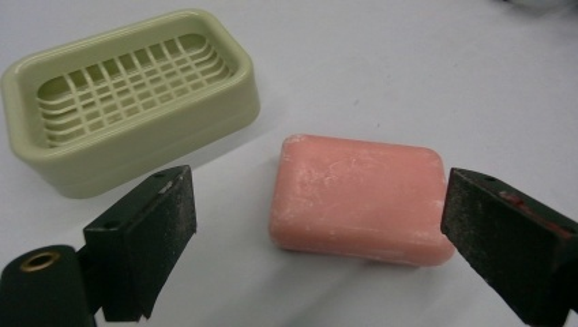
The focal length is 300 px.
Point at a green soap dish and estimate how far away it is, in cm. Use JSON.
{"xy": [128, 96], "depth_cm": 17.0}
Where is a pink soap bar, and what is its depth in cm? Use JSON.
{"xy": [357, 200], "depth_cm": 12.4}
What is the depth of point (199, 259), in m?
0.137
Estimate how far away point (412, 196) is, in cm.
12.5
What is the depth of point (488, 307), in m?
0.127
